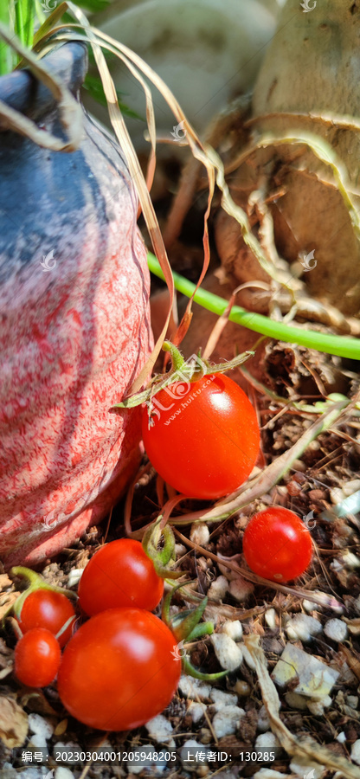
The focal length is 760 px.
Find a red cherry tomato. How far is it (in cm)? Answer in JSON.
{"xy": [118, 669], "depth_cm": 13.8}
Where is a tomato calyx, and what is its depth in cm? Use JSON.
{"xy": [179, 376], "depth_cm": 17.0}
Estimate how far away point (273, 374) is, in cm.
21.1
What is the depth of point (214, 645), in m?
0.156
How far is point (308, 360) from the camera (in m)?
0.207
